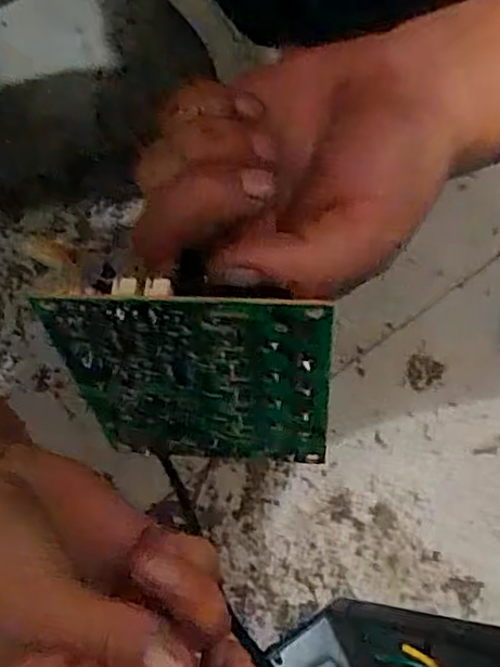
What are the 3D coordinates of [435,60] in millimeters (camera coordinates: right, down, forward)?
(58, -86, 237)

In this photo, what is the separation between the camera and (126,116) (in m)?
0.661

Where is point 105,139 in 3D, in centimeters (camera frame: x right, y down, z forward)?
(-13.0, -17.3, 64.1)

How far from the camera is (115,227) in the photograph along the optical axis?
0.604 meters

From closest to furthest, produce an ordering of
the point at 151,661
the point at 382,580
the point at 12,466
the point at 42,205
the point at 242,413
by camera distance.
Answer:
the point at 151,661 → the point at 242,413 → the point at 12,466 → the point at 382,580 → the point at 42,205

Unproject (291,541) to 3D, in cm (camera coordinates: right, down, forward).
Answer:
(2.9, 14.9, 50.2)

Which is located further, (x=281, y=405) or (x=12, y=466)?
(x=12, y=466)

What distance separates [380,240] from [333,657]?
0.815 ft

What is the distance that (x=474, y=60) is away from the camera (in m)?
0.239

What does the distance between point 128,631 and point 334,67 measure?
18.7 cm

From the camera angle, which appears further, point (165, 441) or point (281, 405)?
point (165, 441)

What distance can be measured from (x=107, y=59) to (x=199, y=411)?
529 mm

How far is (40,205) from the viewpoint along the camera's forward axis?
0.598m

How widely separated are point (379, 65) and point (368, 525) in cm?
36.1

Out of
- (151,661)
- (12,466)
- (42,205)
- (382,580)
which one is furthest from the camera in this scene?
(42,205)

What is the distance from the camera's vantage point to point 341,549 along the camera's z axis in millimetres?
504

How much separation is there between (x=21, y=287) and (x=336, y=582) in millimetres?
334

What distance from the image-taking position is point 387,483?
52.9 centimetres

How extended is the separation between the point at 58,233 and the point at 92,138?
0.104m

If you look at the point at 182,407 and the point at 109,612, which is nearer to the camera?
the point at 109,612

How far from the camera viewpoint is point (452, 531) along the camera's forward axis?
1.707 feet

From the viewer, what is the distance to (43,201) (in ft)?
1.970

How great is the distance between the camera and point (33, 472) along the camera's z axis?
0.245 metres
